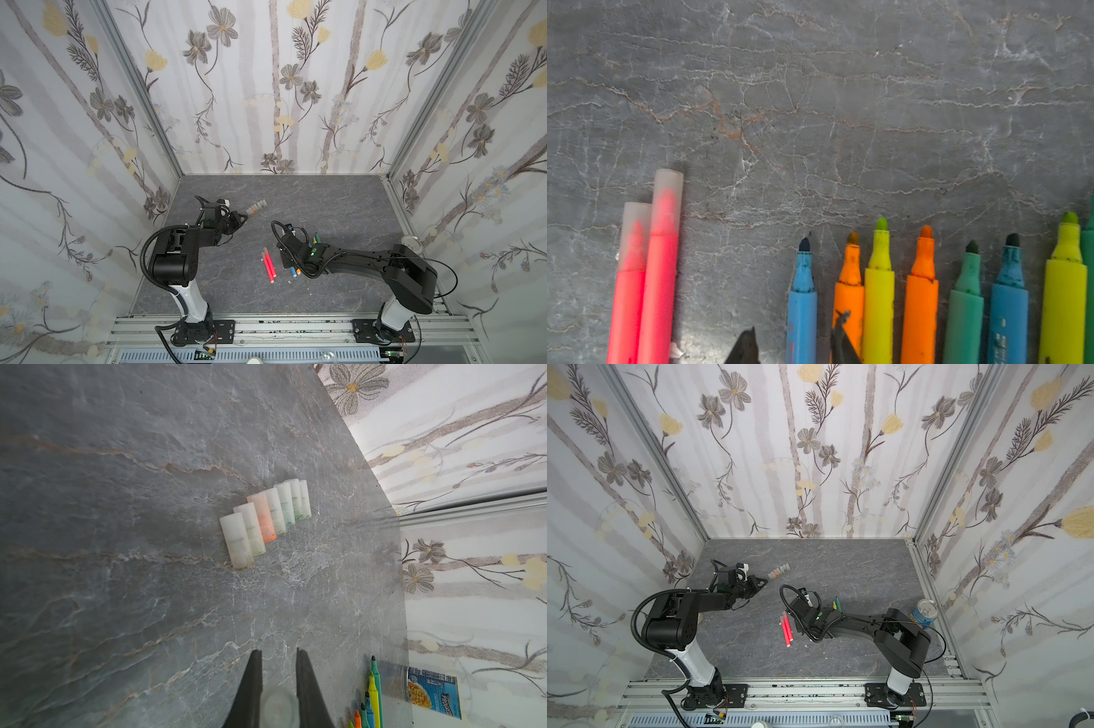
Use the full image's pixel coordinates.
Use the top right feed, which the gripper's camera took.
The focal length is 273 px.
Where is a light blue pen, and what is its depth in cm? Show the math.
Position in the image: (801, 360)
Endpoints: (786, 338), (816, 339)
Size in pixels = √((816 - 786)² + (339 - 338)²) = 30 px
Actual size ≈ 1.5 cm
Depth = focal length × actual size / size in pixels = 273 × 1.5 / 30 = 13.7 cm
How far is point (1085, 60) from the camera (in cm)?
16.7
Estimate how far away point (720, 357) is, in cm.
14.8
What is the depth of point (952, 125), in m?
0.164
